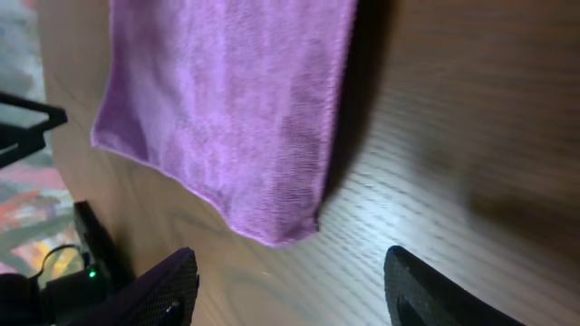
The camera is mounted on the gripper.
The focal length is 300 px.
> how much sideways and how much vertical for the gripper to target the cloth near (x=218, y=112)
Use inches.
1.9 inches left and 0.7 inches up, roughly.
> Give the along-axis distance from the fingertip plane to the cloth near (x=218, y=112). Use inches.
Approximately 5.0 inches.
